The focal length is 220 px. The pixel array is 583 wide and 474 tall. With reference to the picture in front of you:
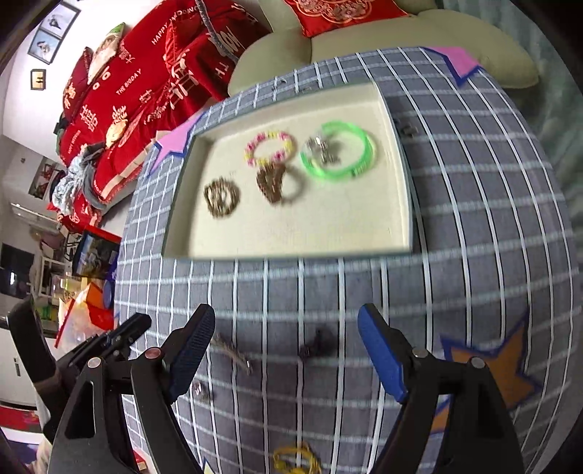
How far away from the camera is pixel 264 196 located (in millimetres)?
246

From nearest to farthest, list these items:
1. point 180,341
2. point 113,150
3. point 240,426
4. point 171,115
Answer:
point 180,341 < point 240,426 < point 171,115 < point 113,150

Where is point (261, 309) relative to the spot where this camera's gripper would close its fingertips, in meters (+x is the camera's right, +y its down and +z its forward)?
(-0.026, 0.025, 0.098)

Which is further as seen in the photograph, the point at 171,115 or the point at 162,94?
the point at 162,94

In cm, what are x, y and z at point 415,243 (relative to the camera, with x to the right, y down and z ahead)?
(11.6, -0.6, 17.6)

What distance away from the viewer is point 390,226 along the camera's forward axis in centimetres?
18.8

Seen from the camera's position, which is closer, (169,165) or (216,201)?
(216,201)

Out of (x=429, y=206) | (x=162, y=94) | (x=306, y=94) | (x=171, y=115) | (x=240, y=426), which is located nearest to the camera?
(x=429, y=206)

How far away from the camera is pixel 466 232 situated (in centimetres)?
15.6

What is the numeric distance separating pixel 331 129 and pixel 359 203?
99 millimetres

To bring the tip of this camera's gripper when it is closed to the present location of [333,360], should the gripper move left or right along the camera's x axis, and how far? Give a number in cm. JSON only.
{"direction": "right", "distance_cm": 4.2}

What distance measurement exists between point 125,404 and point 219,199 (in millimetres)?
477

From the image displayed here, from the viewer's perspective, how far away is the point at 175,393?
62mm

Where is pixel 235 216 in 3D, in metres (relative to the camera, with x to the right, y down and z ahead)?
(-0.062, -0.040, 0.269)

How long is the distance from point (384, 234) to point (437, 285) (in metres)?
0.067

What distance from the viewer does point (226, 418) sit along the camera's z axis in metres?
0.210

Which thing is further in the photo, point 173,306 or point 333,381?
point 173,306

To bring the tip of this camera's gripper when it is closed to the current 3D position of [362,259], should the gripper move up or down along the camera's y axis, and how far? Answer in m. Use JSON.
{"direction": "up", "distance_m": 0.027}

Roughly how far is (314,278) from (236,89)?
579 millimetres

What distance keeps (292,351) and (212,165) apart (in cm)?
28.2

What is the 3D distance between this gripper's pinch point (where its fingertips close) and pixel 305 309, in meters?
0.082

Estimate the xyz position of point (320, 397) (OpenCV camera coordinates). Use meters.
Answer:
(0.032, 0.140, 0.177)

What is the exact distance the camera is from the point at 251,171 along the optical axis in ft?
0.905

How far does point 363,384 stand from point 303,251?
140 mm

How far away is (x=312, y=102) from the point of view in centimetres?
24.7

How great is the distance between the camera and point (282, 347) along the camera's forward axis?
0.678 ft

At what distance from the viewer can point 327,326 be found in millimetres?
193
